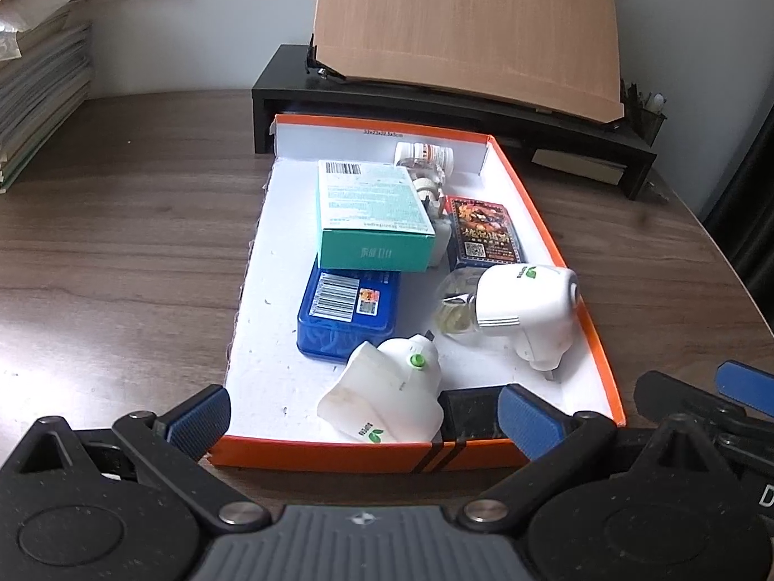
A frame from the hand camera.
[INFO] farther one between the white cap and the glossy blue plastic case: the white cap
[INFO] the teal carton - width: 7.0 cm
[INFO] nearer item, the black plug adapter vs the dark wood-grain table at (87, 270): the black plug adapter
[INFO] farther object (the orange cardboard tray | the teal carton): the orange cardboard tray
